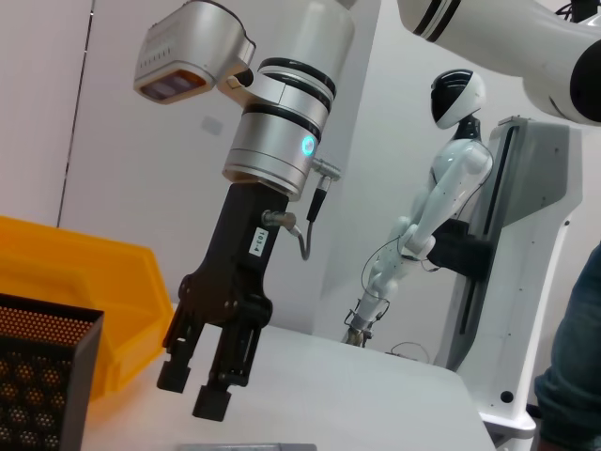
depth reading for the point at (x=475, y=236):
200.3 cm
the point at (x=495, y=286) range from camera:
195.1 cm
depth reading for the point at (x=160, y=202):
83.5 cm
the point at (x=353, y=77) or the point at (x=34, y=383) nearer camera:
the point at (x=34, y=383)
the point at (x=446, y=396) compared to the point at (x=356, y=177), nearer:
the point at (x=446, y=396)
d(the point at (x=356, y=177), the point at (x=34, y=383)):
199.5 cm
